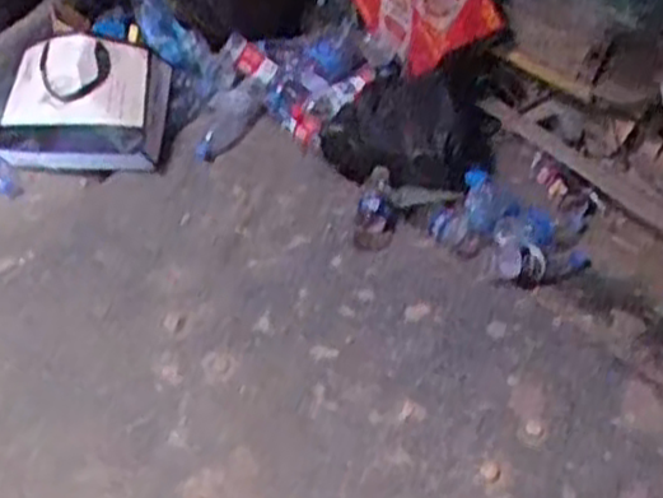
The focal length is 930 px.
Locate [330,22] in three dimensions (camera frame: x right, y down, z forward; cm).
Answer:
(-0.1, -37.7, 156.8)

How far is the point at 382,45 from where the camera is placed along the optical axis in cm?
149.6

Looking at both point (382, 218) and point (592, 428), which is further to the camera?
point (382, 218)

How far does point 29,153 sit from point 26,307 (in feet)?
0.833

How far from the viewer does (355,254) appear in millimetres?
1585

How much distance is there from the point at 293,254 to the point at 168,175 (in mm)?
250

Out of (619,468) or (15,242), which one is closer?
(619,468)

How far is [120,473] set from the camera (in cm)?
145.8

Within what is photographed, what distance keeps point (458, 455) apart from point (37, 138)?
0.847 meters

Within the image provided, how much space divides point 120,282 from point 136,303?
0.291ft

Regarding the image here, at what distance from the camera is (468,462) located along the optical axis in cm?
144.6

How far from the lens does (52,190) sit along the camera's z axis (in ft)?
5.220

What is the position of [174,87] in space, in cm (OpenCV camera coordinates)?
(-24.7, -25.6, 150.5)

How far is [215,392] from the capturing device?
4.969ft

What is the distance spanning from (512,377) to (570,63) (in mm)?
513

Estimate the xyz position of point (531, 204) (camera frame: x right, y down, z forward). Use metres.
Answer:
(0.340, -0.076, 1.571)

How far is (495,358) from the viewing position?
1.524 metres

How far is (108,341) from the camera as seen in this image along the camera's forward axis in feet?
5.012

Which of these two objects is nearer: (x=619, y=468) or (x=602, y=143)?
(x=619, y=468)

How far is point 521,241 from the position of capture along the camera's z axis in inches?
60.75

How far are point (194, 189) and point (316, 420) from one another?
0.443 m
